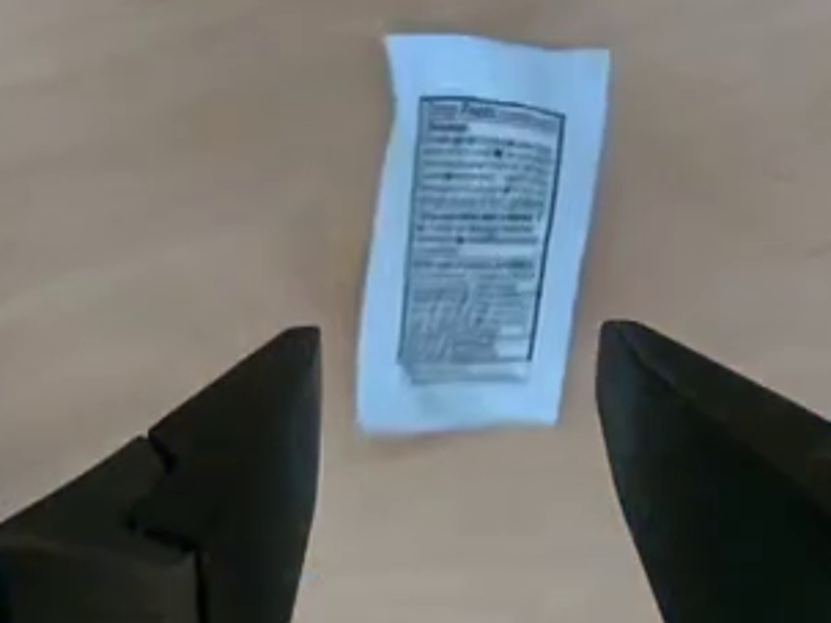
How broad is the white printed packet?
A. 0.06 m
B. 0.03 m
B. 0.03 m
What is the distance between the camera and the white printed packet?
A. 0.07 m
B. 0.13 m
B. 0.13 m
